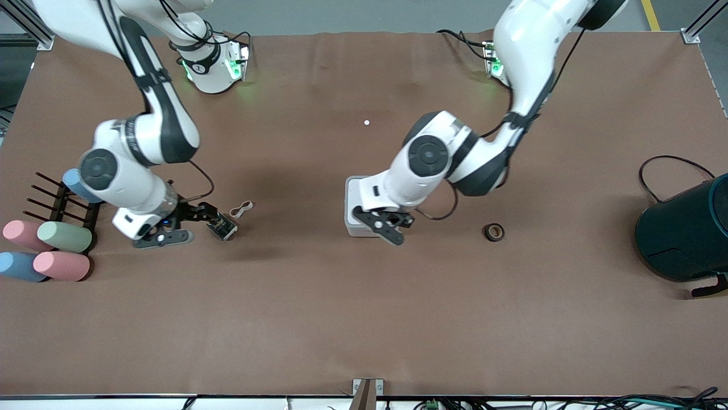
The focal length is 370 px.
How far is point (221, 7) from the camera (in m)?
2.568
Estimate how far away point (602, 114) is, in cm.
124.7
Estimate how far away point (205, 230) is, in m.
1.132
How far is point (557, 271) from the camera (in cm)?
106.5
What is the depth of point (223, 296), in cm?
106.0
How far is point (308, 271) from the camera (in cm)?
107.9
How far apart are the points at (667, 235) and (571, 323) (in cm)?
33.3
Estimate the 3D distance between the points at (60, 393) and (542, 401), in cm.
124.6
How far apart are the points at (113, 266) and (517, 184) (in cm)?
123.5
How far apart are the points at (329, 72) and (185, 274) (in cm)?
80.8
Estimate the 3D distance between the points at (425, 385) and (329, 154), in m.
0.726
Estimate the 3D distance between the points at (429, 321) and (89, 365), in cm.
91.5
